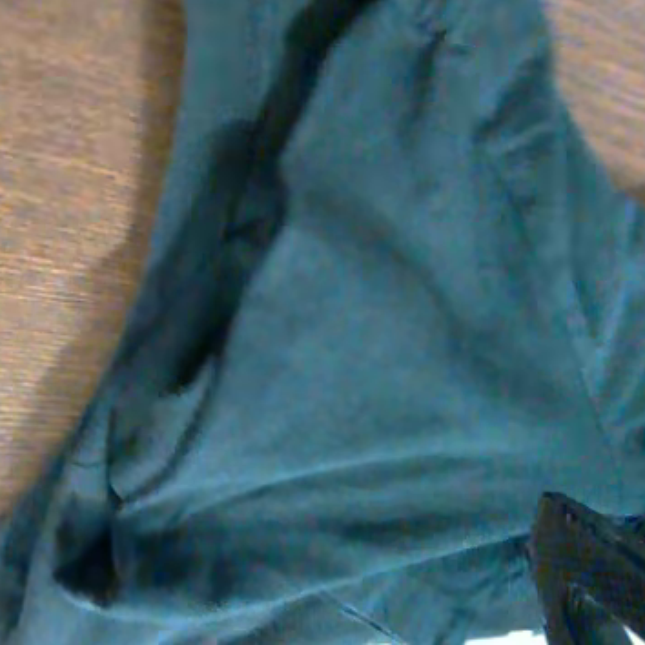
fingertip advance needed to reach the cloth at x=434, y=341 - 9.6 centimetres.
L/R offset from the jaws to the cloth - Right by 6.0 centimetres.
